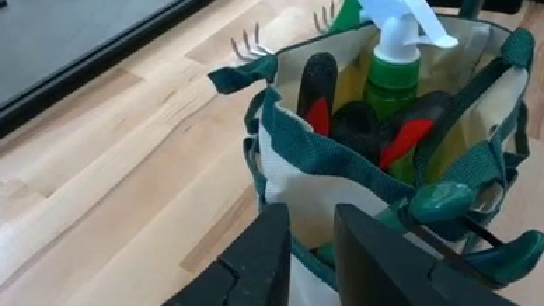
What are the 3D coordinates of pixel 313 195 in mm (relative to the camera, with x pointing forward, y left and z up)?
(187, -17, -17)

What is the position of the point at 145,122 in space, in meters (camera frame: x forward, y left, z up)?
(0.425, 0.119, 0.029)

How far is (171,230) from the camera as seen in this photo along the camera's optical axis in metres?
0.339

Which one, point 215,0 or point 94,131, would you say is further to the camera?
point 215,0

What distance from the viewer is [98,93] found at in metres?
0.459

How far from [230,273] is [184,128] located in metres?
0.357

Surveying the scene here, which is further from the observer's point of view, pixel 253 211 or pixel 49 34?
pixel 49 34

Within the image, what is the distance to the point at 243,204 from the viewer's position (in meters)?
0.355

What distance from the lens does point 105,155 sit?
396 mm

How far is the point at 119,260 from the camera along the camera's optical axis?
1.055 feet

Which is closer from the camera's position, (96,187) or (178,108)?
(96,187)

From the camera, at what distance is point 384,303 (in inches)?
2.85

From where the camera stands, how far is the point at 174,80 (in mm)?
472

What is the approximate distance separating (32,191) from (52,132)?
7.1cm

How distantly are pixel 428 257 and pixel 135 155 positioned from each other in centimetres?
35.1

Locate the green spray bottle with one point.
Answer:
(396, 42)

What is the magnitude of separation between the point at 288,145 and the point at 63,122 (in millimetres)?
318

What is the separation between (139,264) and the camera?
1.047ft
